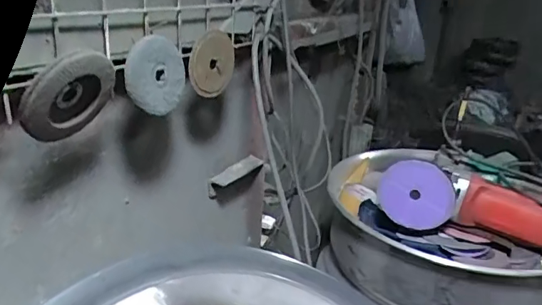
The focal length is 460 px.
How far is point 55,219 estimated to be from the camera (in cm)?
51.7

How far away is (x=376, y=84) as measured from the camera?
1.43 m

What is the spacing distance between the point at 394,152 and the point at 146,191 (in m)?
0.63

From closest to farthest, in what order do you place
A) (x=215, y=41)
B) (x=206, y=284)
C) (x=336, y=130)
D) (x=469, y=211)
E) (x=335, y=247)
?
(x=206, y=284) → (x=215, y=41) → (x=469, y=211) → (x=335, y=247) → (x=336, y=130)

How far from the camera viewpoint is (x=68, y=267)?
539 mm

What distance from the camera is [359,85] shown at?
1.30m

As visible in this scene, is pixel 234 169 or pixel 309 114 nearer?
pixel 234 169

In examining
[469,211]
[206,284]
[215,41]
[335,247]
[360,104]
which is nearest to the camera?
[206,284]

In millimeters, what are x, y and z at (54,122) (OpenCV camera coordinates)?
(-201, -28, 429)

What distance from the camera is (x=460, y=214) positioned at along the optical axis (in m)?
0.77

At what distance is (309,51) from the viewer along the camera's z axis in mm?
1039

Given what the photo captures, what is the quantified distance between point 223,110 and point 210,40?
14.1 centimetres

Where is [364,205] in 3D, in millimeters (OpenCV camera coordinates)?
(176, 100, 873)

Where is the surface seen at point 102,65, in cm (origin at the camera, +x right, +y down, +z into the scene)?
(-15.4, -7.9, 42.1)

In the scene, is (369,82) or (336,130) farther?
(369,82)

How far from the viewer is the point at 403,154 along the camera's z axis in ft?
3.54

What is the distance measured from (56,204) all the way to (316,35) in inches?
25.42

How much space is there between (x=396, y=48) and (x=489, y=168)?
3.310 ft

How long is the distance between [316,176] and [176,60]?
76.4 cm

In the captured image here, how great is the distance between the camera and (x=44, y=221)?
0.51 m

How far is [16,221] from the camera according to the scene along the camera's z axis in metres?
0.47

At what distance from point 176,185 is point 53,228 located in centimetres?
19.6

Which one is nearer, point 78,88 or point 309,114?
point 78,88
